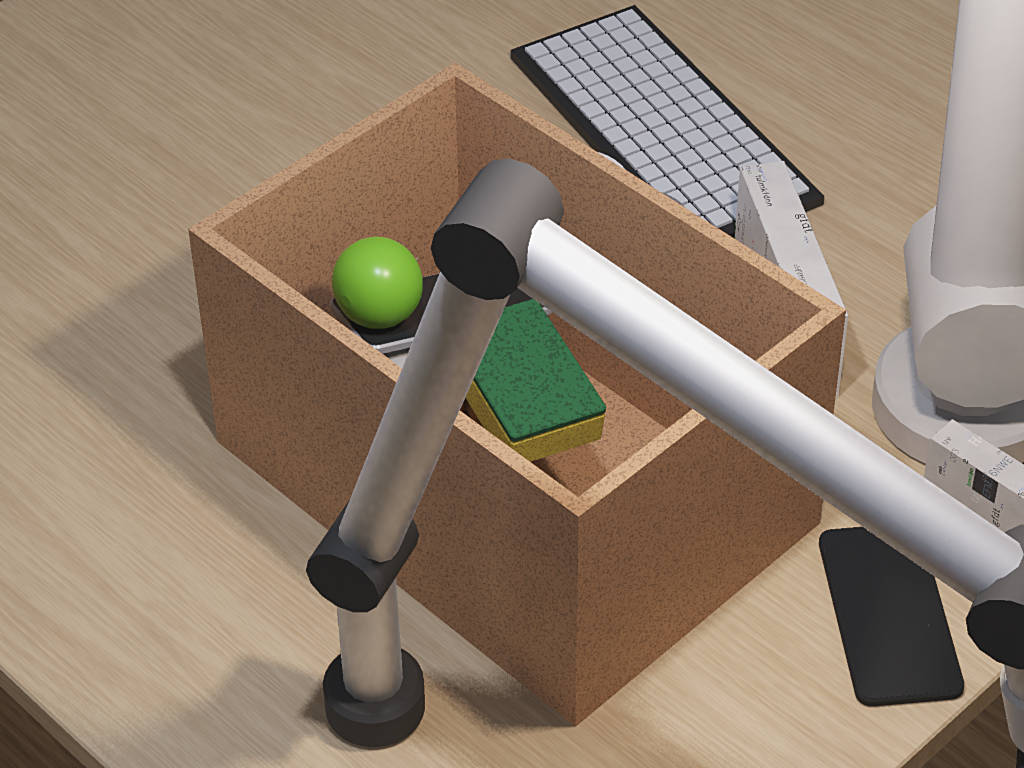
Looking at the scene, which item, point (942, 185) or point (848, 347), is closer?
point (942, 185)

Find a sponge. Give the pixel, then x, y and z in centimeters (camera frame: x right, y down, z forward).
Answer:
(534, 387), at (1.6, 0.2, 174.8)

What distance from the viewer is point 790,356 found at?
1.655 metres

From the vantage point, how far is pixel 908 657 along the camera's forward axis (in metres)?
1.741

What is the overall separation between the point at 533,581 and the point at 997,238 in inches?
16.09

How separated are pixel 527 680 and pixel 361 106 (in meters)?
0.651

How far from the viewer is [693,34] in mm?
2244

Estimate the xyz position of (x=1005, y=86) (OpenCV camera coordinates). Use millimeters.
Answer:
(325, -196, 1641)

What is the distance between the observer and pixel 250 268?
1.714 meters

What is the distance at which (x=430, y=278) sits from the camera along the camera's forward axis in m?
1.852

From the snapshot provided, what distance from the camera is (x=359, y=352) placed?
1.656m

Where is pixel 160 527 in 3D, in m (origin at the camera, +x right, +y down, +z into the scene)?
(-0.260, 0.106, 1.841)

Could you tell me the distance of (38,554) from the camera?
1.824m

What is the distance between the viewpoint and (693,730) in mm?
1709

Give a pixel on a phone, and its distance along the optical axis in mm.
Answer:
(889, 621), 1763 mm

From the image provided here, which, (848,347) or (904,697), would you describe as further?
(848,347)

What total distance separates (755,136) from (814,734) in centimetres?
61.1

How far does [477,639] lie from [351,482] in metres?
0.143
